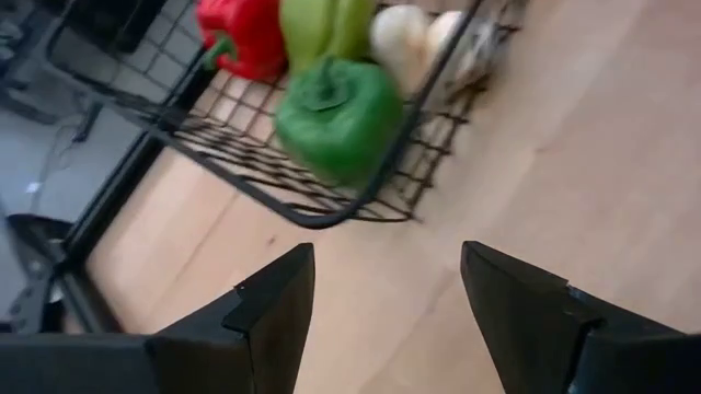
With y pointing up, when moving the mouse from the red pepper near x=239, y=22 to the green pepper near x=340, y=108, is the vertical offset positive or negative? negative
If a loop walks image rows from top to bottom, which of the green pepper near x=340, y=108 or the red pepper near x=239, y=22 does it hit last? the green pepper
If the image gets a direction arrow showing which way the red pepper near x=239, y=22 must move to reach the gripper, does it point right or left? right
